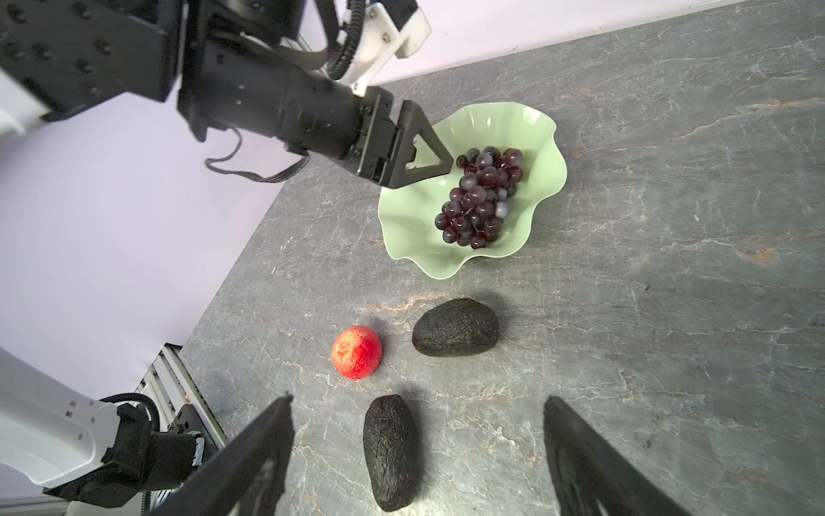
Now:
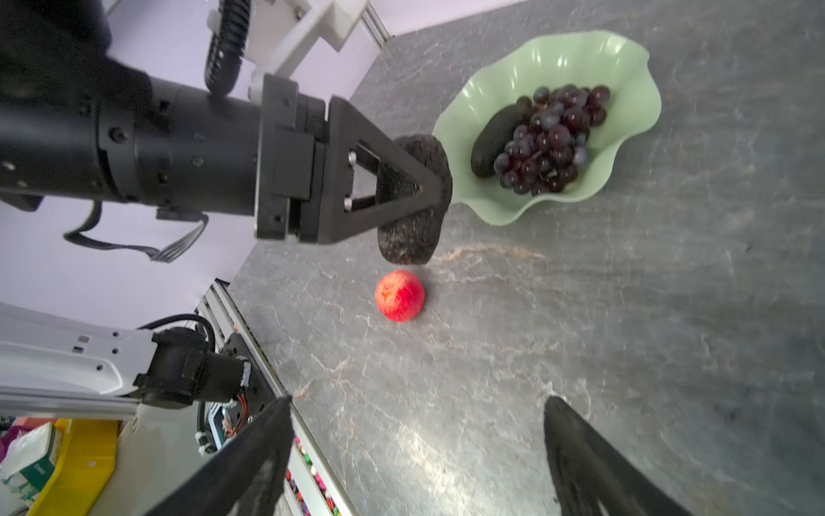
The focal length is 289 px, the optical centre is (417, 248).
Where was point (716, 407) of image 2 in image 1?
[635, 437]
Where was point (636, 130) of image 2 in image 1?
[549, 191]
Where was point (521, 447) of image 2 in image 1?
[478, 499]
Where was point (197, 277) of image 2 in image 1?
[143, 343]
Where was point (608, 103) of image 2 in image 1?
[527, 164]
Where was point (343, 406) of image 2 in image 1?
[304, 475]
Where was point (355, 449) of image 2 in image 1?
out of view
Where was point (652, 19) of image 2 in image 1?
[559, 87]
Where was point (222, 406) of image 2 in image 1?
[171, 493]
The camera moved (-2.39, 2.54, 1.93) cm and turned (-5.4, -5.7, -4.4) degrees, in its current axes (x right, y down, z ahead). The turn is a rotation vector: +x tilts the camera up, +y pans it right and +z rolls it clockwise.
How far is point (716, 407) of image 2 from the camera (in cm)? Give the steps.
In image 1: (635, 437)
Lens distortion: small, but non-square pixels can throw off triangulation
Depth ≈ 19.1 cm
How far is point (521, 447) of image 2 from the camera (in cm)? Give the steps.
In image 1: (478, 499)
Lens distortion: small, but non-square pixels can throw off triangulation
Depth ≈ 23.8 cm
